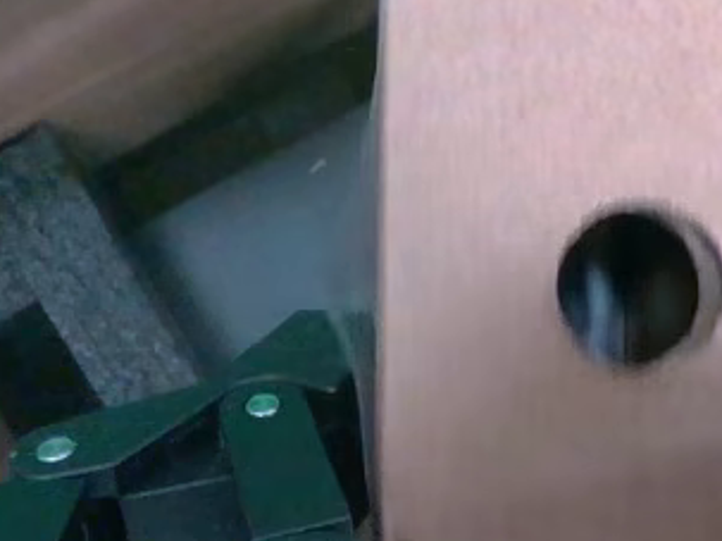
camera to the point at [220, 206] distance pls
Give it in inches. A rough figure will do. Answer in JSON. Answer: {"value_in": 23}
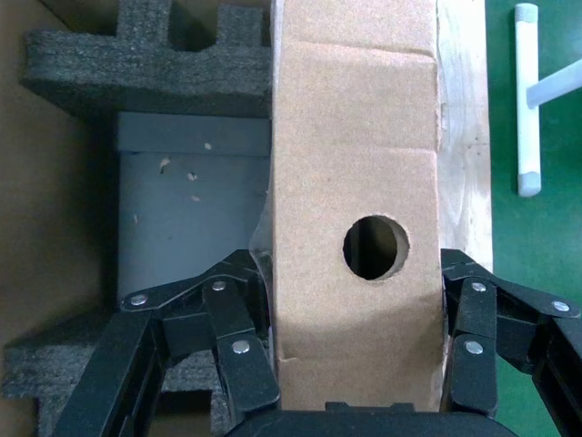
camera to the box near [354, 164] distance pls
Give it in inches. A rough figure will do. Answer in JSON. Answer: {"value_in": 5}
